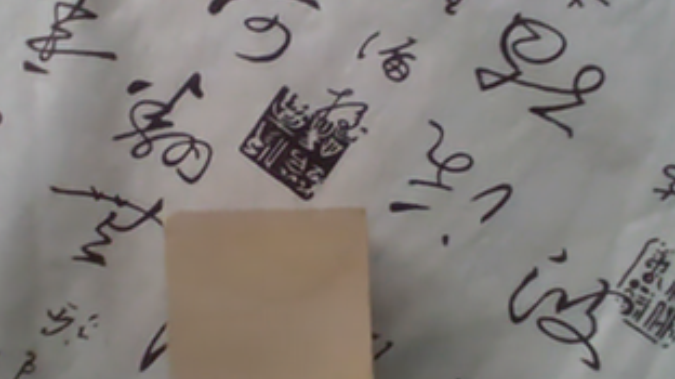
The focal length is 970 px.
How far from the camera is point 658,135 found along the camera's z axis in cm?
36.1

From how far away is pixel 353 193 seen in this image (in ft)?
1.138

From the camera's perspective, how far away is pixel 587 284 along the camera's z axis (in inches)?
13.96

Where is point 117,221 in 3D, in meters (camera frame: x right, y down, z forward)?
(-0.076, 0.011, 0.335)

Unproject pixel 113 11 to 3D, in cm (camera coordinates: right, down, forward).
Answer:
(-7.8, -6.2, 34.0)

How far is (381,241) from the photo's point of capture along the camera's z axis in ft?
1.139

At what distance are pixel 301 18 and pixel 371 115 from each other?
4.2 cm

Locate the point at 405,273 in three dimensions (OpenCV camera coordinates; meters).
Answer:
(0.024, 0.030, 0.347)

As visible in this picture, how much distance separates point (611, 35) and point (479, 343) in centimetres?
12.0

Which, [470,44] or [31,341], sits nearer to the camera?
[31,341]

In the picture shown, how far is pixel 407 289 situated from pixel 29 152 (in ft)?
0.461

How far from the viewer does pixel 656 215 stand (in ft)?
1.179

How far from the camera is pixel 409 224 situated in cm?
34.9

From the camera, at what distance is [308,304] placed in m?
0.286

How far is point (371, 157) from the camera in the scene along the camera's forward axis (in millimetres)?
349

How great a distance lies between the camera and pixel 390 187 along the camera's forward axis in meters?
0.349

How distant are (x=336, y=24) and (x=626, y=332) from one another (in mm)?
150

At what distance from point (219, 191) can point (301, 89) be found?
46 mm

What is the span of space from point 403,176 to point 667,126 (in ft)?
0.318

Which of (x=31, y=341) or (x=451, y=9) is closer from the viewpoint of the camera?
(x=31, y=341)
